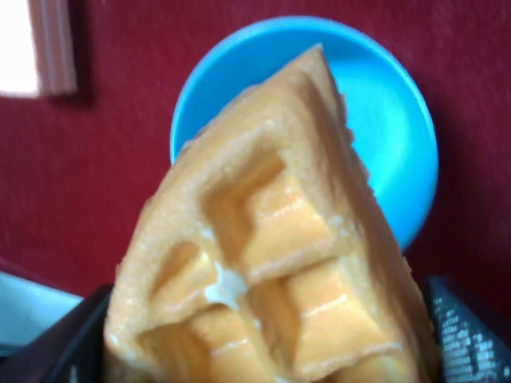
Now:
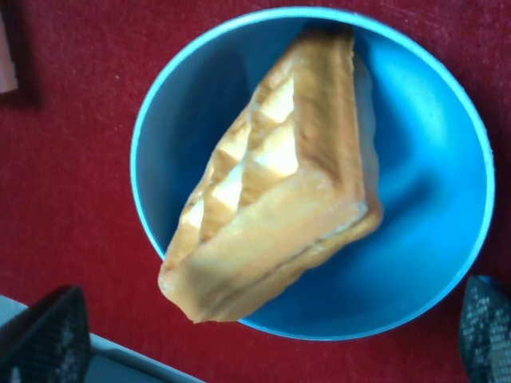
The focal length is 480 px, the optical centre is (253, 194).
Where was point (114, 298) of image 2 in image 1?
hidden
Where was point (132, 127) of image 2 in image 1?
[167, 124]
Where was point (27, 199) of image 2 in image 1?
[73, 186]
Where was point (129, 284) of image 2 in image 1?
hidden
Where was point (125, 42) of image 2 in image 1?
[168, 56]
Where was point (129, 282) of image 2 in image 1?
hidden
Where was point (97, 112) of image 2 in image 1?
[140, 112]
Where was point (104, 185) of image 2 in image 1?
[139, 173]
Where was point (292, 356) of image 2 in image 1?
hidden
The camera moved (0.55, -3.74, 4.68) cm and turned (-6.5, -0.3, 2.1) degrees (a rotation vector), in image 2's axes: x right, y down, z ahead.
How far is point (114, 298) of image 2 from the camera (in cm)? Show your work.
In image 1: hidden, so can't triangulate
Estimated depth: about 26.3 cm
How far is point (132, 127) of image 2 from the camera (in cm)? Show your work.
In image 1: (167, 124)
Lens distortion: small
Without the rotation = (167, 124) rotated by (6.5, 0.3, -2.1) degrees = (164, 71)
Shift in y = 71 - 127 = -56 px
Pixels from centre = 71 - 194 = -123 px
Depth = (focal length * move down - pixels from centre * move ahead) / shift = (480 * (-3.74) - (-123) * 4.68) / (-56) = (-1795.2 - (-575.64)) / (-56) = -1219.56 / (-56) = 21.8 cm
